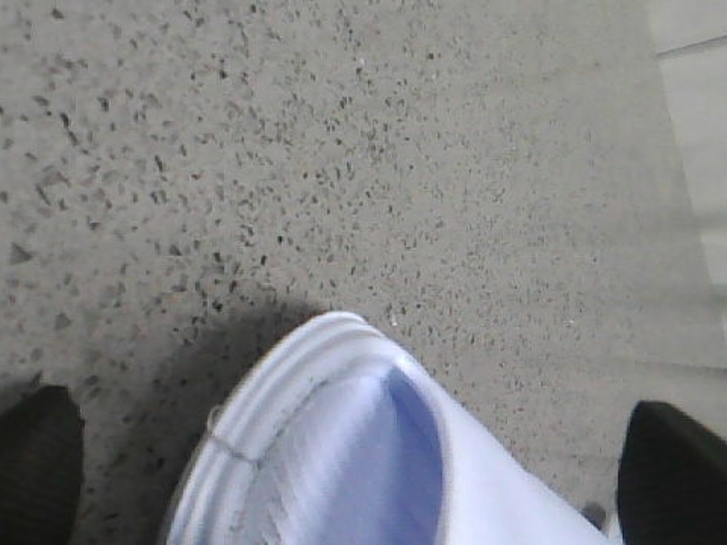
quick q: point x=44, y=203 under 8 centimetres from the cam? no
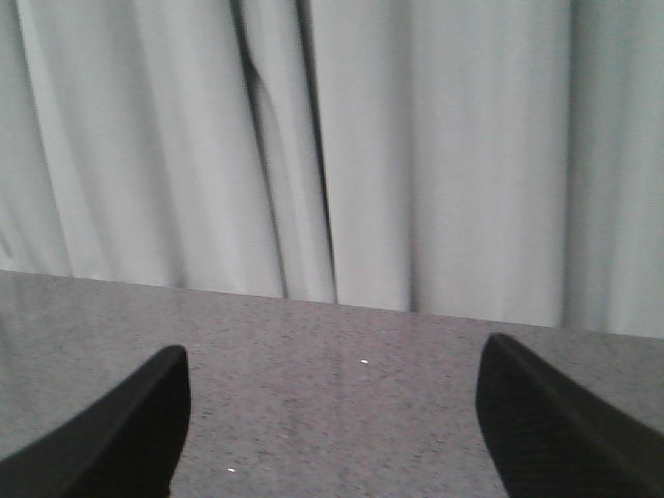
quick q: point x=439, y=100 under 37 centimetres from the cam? no
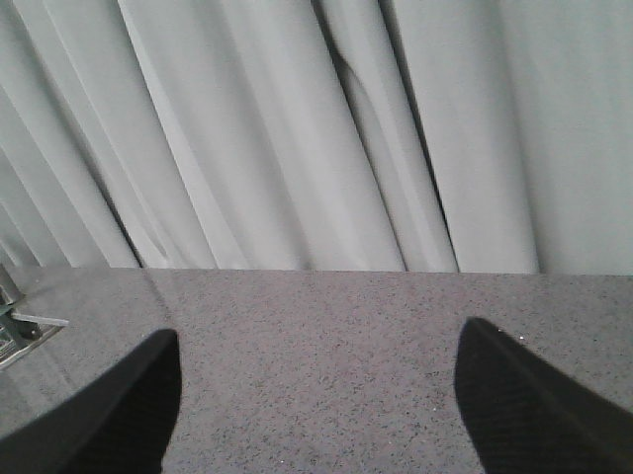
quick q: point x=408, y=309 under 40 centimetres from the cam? no
